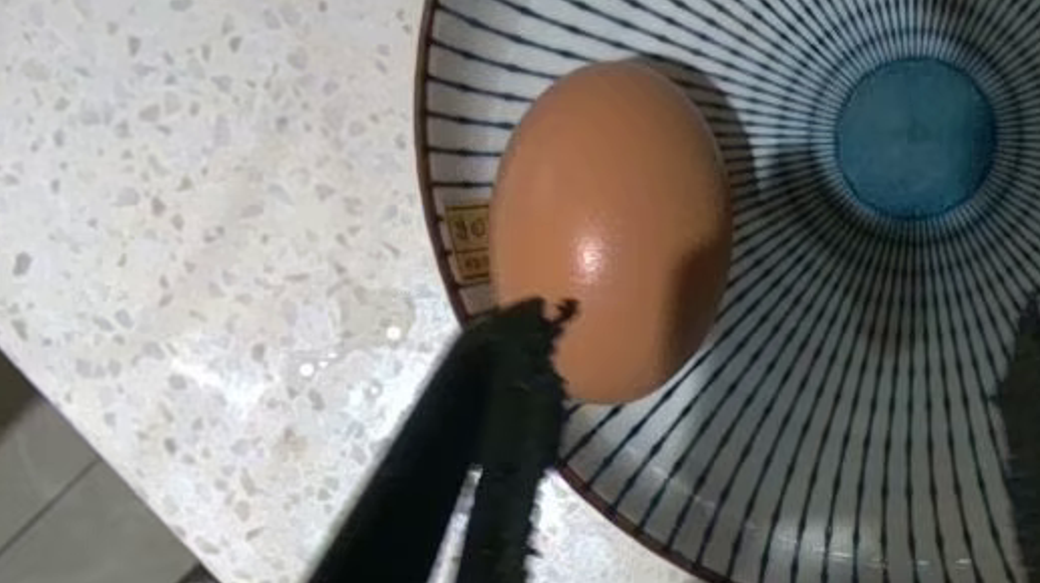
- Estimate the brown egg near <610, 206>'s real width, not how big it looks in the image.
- 0.041 metres
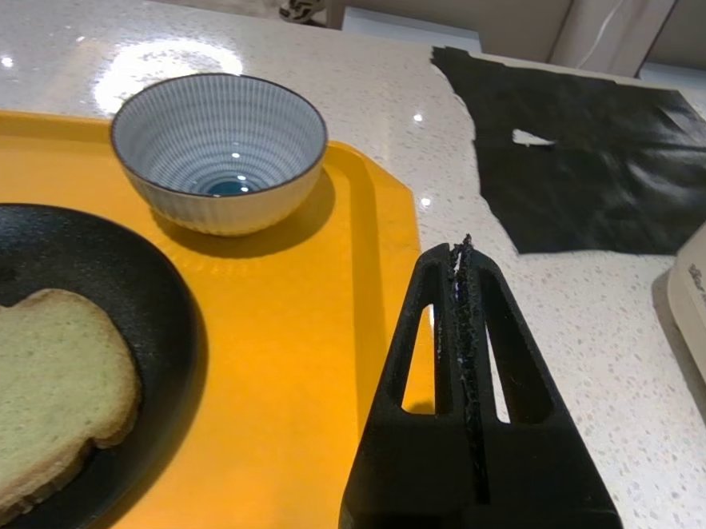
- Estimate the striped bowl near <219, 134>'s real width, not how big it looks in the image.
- 0.114 metres
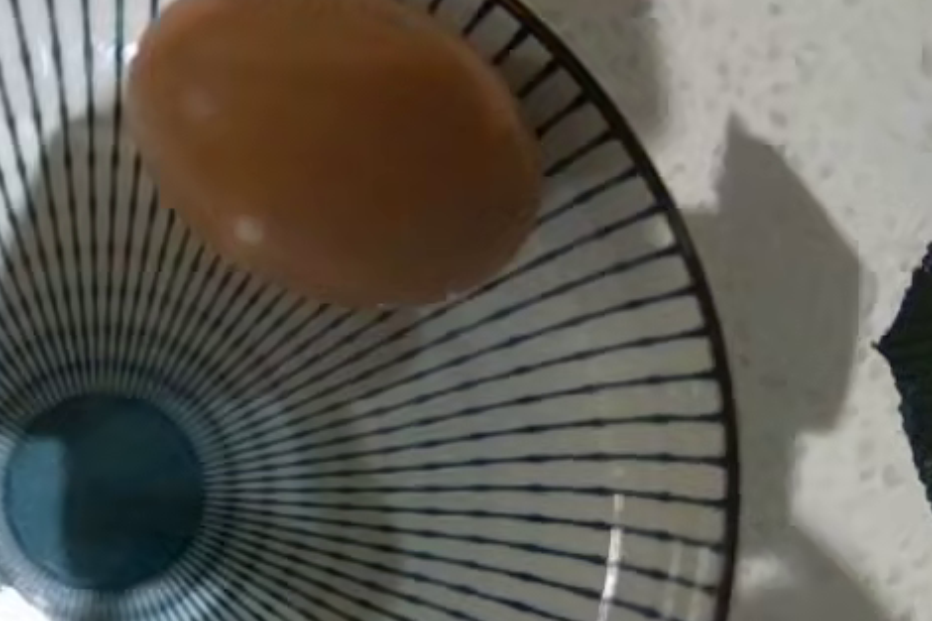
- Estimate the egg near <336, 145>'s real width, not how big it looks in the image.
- 0.041 metres
